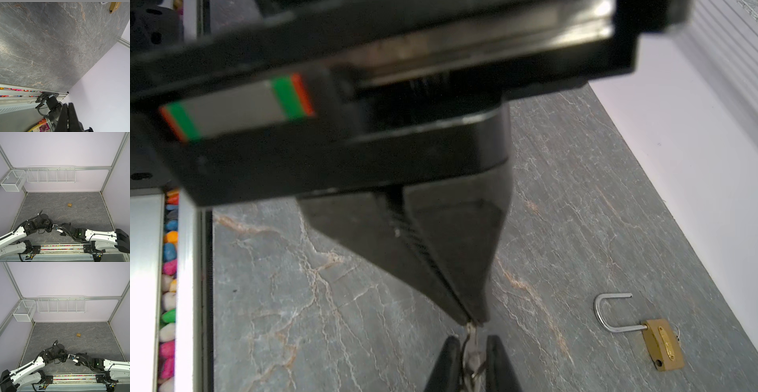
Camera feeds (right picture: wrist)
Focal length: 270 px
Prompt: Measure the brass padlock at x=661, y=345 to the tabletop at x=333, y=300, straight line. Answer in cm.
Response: About 40.1 cm.

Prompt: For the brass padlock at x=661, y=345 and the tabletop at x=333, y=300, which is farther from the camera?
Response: Looks like the brass padlock.

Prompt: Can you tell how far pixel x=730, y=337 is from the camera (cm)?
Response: Roughly 40.1 cm.

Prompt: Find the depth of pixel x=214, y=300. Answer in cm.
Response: Pixel x=214, y=300 sits about 21.7 cm away.

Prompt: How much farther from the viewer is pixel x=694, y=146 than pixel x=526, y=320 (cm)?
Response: Depth difference is 19.8 cm.

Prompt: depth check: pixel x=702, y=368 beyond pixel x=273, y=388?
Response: yes

